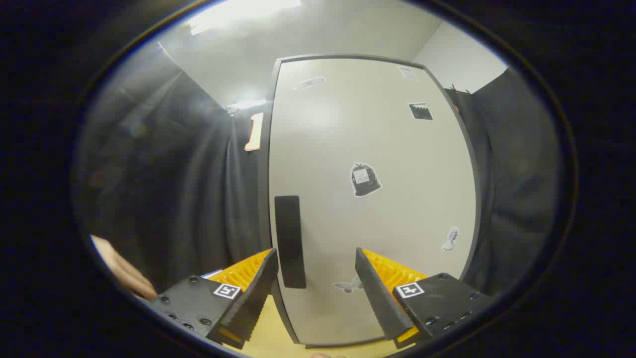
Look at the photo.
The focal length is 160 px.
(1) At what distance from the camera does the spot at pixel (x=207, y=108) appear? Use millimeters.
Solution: approximately 644 millimeters
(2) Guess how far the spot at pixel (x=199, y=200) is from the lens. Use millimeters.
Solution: approximately 653 millimeters
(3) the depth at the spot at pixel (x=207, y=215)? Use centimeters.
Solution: approximately 70.2 centimeters
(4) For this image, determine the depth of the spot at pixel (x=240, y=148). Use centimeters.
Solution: approximately 87.1 centimeters
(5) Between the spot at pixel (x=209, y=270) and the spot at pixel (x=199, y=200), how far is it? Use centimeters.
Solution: approximately 42.9 centimeters
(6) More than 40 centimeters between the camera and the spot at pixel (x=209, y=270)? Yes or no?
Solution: yes
